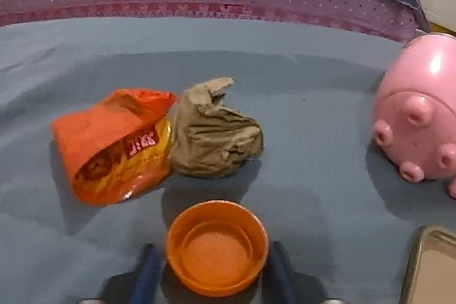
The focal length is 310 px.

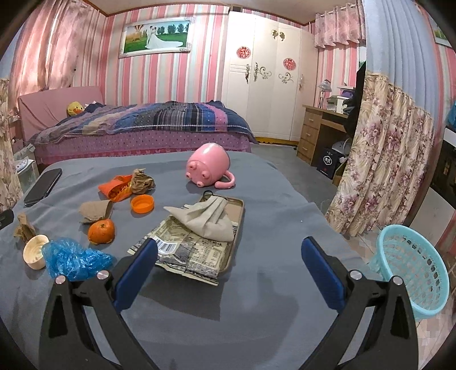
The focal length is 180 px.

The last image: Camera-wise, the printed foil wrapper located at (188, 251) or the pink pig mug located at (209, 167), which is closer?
the printed foil wrapper
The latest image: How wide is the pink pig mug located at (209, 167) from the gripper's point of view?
about 3.5 inches
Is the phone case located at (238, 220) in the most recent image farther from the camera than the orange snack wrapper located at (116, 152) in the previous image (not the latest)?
yes
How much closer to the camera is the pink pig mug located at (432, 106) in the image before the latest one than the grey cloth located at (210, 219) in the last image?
3.5 inches
